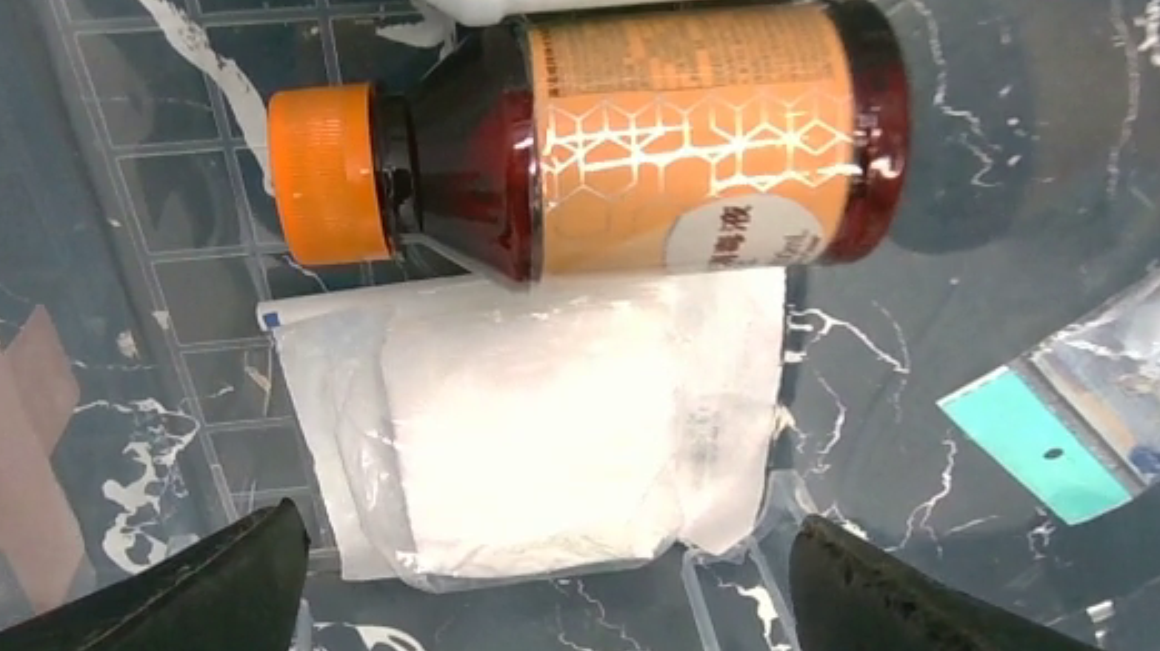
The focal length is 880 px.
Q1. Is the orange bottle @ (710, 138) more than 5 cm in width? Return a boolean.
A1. False

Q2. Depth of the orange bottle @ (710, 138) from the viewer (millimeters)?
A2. Around 130 mm

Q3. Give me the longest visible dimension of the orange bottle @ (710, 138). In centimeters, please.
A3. Around 9.8 cm

